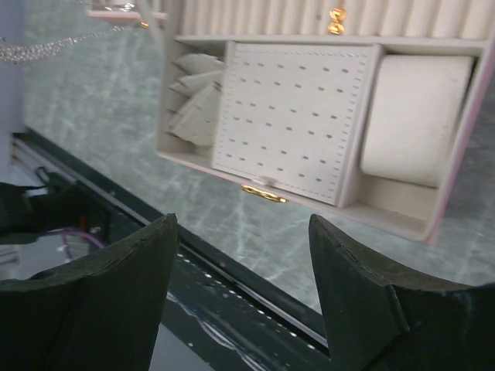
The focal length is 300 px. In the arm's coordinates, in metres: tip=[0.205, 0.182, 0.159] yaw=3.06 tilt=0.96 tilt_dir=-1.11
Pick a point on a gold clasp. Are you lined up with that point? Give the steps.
Gold clasp: pixel (246, 188)
Spot straight below the gripper: (303, 204)
Gap right in the picture: about -0.050 m
Gap up in the picture: about 0.007 m
Picture right, in the arm's axes = (cos(yaw), sin(yaw)) = (cos(3.06), sin(3.06)) = (-0.997, 0.082)
Picture up, in the arm's axes = (-sin(yaw), cos(yaw)) = (-0.082, -0.997)
Move = gap right * picture right + gap up * picture up = -0.050 * (-0.997, 0.082) + 0.007 * (-0.082, -0.997) = (0.049, -0.011) m
Target = tip + move = (0.205, 0.182) + (0.049, -0.011) = (0.254, 0.171) m
Length of the move = sqrt(0.049^2 + (-0.011)^2) = 0.050 m
Lined up (within 0.02 m)? 0.050 >= 0.02, so no
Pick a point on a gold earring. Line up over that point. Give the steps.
Gold earring: pixel (337, 13)
Spot straight below the gripper: (303, 204)
Gap right in the picture: about 0.016 m
Gap up in the picture: about 0.121 m
Picture right, in the arm's axes = (cos(yaw), sin(yaw)) = (cos(3.06), sin(3.06)) = (-0.997, 0.082)
Picture up, in the arm's axes = (-sin(yaw), cos(yaw)) = (-0.082, -0.997)
Move = gap right * picture right + gap up * picture up = 0.016 * (-0.997, 0.082) + 0.121 * (-0.082, -0.997) = (-0.026, -0.119) m
Target = tip + move = (0.205, 0.182) + (-0.026, -0.119) = (0.179, 0.063) m
Length of the move = sqrt((-0.026)^2 + (-0.119)^2) = 0.122 m
Lined up to begin with (within 0.02 m)? 0.122 >= 0.02, so no
